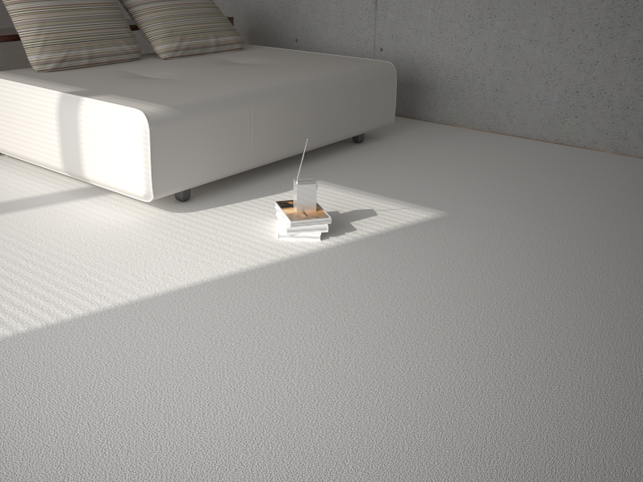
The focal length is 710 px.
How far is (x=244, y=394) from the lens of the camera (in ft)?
6.85

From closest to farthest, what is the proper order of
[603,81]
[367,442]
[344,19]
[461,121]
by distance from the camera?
[367,442] → [603,81] → [461,121] → [344,19]

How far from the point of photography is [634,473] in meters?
1.84

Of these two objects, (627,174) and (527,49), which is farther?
(527,49)

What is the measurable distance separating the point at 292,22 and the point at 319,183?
2.53 m

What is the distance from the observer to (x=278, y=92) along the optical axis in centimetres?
382

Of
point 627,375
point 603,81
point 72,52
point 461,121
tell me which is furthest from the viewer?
point 461,121

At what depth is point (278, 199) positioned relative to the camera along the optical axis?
11.9ft

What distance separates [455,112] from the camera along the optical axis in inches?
206

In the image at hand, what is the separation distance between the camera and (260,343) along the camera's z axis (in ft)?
7.69

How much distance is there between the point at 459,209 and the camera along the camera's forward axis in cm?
357

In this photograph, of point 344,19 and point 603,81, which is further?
point 344,19

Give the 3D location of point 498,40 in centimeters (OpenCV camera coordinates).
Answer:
(123, -138, 486)

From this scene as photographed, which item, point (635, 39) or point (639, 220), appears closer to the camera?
point (639, 220)

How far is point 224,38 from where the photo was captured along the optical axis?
495 cm

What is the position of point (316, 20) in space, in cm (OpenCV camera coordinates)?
(-4, -182, 574)

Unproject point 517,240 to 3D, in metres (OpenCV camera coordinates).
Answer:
(0.87, -0.01, 3.22)

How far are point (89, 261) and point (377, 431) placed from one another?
4.87ft

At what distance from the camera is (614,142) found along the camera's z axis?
4.62 meters

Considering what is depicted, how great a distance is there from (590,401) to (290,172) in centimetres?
234

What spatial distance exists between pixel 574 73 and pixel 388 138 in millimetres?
1282

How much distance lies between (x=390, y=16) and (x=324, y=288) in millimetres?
3242

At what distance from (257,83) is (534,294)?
1919 mm
